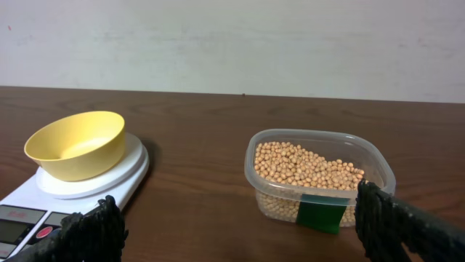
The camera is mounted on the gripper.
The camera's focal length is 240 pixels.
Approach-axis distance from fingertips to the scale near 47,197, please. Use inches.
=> It's 6.3 inches.
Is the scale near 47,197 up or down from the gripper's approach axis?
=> Move down.
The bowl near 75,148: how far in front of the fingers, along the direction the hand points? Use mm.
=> It's 233 millimetres.
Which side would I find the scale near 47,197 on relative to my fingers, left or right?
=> It's left for the scale near 47,197.
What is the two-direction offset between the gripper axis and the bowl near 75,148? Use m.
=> Move 0.234 metres to the left and 0.099 metres down.
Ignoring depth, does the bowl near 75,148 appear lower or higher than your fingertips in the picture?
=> In the picture, the bowl near 75,148 appears higher than the fingertips.
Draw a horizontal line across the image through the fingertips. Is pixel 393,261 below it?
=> Yes.
